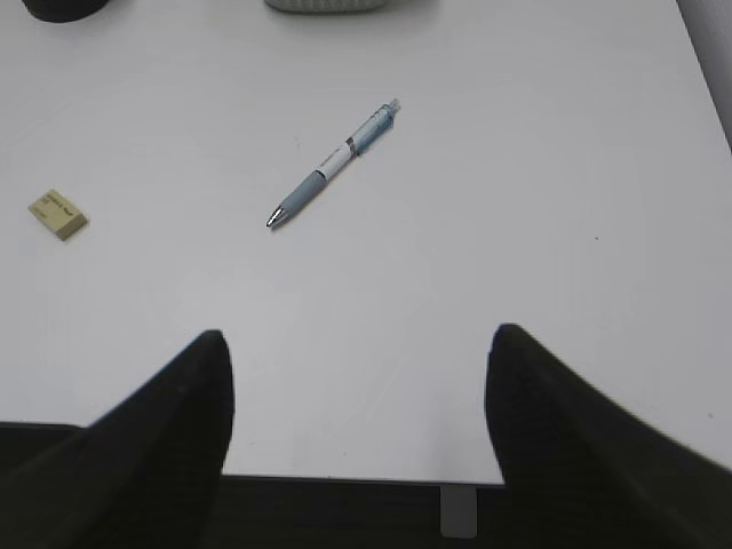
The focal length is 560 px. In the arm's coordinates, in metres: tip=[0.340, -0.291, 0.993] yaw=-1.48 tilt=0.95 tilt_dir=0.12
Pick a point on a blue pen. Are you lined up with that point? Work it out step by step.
Blue pen: pixel (334, 164)
Spot straight below the gripper: (374, 499)
Error right in the image ~ -0.023 m
Error up in the image ~ 0.215 m
Image right, in the arm's axes = (cos(yaw), sin(yaw)) = (cos(-1.48), sin(-1.48)) = (0.091, -0.996)
Image up, in the arm's axes = (-sin(yaw), cos(yaw)) = (0.996, 0.091)
Move = error right * image right + error up * image up = -0.023 * (0.091, -0.996) + 0.215 * (0.996, 0.091) = (0.212, 0.042) m
Target = tip + move = (0.340, -0.291) + (0.212, 0.042) = (0.552, -0.249) m
Length of the move = sqrt(0.212**2 + 0.042**2) = 0.216 m
Lined up (within 0.02 m)? 0.216 >= 0.02, so no
